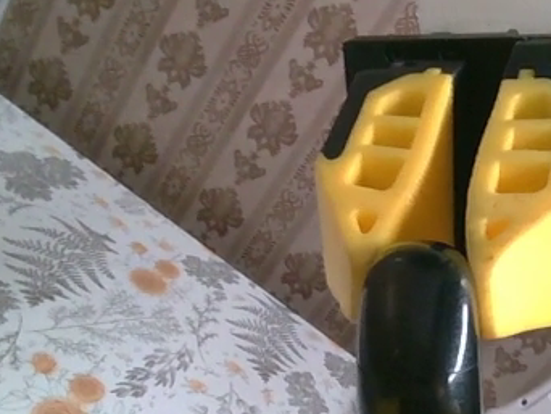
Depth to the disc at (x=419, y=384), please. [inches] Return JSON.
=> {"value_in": 3.7}
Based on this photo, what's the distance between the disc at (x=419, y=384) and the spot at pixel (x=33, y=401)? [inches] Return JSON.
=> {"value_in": 17.8}
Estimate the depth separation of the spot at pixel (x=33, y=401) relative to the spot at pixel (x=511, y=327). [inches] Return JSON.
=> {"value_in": 14.4}
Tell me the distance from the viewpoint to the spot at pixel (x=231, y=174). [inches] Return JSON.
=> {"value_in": 33.0}
